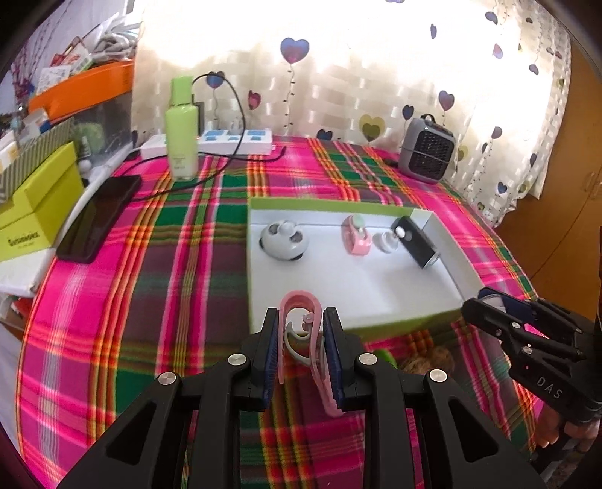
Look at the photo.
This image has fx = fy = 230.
1. To reach the pink gadget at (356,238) starting at the green bottle at (183,114), which would be the wrong way to move in the image, left or right?
Left.
2. Reading the image line by line, starting at the top like a page of text, which of the pink gadget or the white power strip comes later?
The pink gadget.
3. Suppose the pink gadget and the white power strip switched positions. On which side of the white power strip would the pink gadget then be, right or left?
Left.
4. Suppose one were moved onto the camera's line of sight to the other, both keeping their distances. Which of the white power strip or the pink gadget would be blocked?
The white power strip.
5. In OpenGL-style texture coordinates with v = 0 at the bottom of the image, which has the greater v, the pink gadget or the white power strip?
The white power strip.
6. Which side edge, right or left, could the green bottle at (183,114) reach only after the longer sideways trip?
Right.
